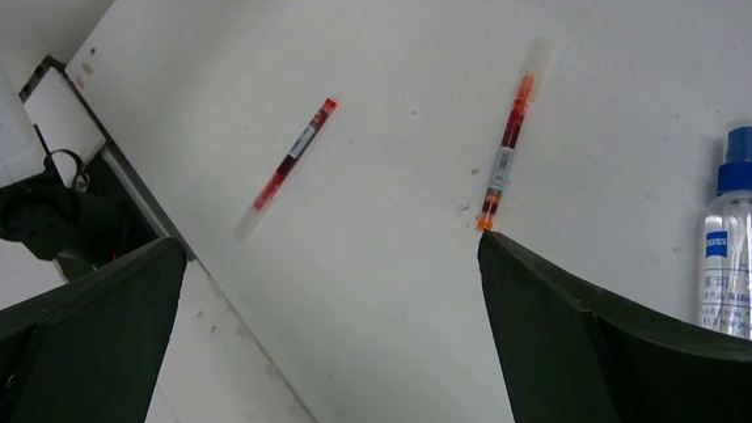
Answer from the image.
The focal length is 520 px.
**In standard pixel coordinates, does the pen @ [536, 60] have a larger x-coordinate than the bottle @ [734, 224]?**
No

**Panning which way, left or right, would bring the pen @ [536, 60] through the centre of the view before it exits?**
Right

